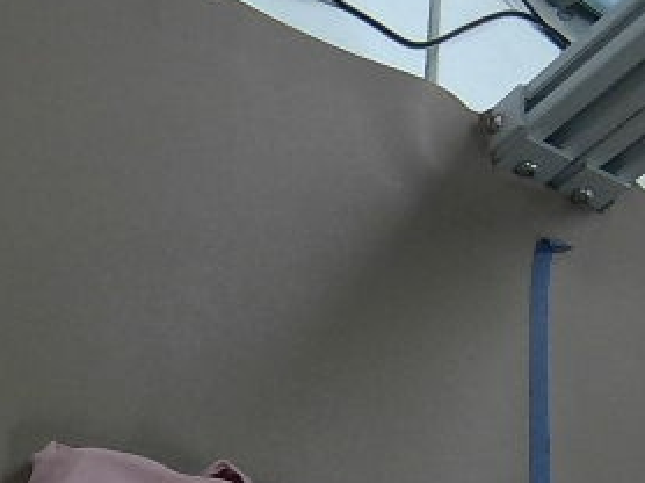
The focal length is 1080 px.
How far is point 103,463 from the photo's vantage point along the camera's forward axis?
34.1 centimetres

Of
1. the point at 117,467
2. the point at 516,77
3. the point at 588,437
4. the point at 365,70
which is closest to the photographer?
the point at 117,467

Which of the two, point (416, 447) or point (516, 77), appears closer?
point (416, 447)

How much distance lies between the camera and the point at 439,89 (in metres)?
0.528

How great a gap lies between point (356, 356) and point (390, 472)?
0.048 m

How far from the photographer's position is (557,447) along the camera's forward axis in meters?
0.456

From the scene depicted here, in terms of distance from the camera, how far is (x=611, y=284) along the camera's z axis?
527 mm

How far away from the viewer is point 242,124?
0.453 metres

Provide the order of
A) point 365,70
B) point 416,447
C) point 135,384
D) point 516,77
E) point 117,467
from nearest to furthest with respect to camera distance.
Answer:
point 117,467
point 135,384
point 416,447
point 365,70
point 516,77

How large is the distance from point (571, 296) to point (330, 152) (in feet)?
0.427

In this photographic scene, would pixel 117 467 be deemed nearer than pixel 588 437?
Yes

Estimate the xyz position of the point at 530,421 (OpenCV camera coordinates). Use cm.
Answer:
(8.5, 7.4, 45.5)

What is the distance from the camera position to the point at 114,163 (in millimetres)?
408

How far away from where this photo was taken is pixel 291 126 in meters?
0.468

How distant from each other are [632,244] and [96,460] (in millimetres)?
312

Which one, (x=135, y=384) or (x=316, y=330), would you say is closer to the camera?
(x=135, y=384)

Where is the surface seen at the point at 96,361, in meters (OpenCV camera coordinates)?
(-0.077, 0.040, 0.361)

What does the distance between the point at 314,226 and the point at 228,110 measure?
0.060 m

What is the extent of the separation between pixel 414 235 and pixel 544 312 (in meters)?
0.069

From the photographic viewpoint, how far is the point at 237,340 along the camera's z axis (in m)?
0.397

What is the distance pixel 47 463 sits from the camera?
331mm

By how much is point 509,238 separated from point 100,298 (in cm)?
20.7

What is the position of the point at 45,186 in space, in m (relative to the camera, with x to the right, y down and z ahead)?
(-0.100, -0.020, 0.386)
